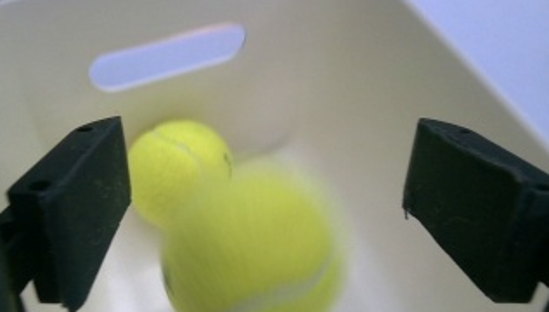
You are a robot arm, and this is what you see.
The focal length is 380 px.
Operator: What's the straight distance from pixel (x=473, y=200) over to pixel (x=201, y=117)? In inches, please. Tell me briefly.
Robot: As the crow flies, pixel (x=473, y=200) to pixel (x=201, y=117) is 7.0 inches.
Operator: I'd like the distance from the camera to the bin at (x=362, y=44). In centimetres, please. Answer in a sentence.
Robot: The distance from the camera to the bin at (x=362, y=44) is 18.7 centimetres.
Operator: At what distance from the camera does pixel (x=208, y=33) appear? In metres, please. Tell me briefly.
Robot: Looking through the camera, pixel (x=208, y=33) is about 0.331 metres away.
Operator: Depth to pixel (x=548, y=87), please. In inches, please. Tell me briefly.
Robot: The depth of pixel (x=548, y=87) is 14.1 inches.
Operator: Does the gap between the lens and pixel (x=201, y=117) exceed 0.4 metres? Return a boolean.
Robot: False
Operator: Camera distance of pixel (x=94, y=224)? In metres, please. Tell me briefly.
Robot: The camera is separated from pixel (x=94, y=224) by 0.081 metres.
